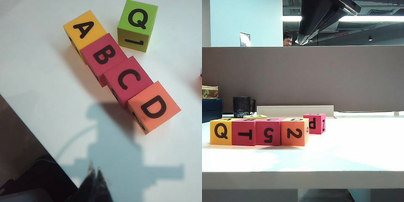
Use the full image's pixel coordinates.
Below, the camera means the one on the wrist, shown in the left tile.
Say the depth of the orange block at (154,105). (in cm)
24.5 cm.

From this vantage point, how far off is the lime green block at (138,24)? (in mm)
278 mm.

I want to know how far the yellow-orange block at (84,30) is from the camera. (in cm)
28.7 cm.

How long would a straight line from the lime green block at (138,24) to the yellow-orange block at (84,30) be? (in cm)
7.9 cm.

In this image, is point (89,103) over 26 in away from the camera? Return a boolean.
False

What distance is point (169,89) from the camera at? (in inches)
11.8 in.

